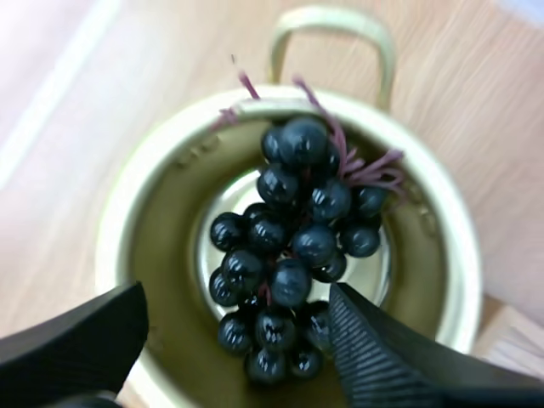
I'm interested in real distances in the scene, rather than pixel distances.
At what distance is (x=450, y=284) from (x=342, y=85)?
13.8 centimetres

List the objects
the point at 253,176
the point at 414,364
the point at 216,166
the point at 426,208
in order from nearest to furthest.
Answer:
the point at 414,364 → the point at 426,208 → the point at 216,166 → the point at 253,176

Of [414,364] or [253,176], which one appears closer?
[414,364]

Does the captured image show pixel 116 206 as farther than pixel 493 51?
No

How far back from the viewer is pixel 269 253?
144mm

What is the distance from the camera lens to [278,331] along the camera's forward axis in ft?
0.454

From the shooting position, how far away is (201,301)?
20.5cm

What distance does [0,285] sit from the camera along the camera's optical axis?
245mm

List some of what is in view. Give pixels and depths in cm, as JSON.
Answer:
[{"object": "gold pot", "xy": [128, 230], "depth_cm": 15.2}]

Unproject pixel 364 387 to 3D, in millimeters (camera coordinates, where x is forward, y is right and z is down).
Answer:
(80, 22, 44)

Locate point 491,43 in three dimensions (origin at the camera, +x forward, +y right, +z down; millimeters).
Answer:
(195, 129, -98)

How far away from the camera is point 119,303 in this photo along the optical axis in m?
0.098

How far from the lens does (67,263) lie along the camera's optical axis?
236mm

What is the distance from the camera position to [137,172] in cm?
14.9

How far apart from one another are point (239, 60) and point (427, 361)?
0.211 meters

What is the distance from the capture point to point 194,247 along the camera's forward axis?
0.210m

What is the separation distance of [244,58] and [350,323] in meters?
0.189

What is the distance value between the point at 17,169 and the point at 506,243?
1.109 ft
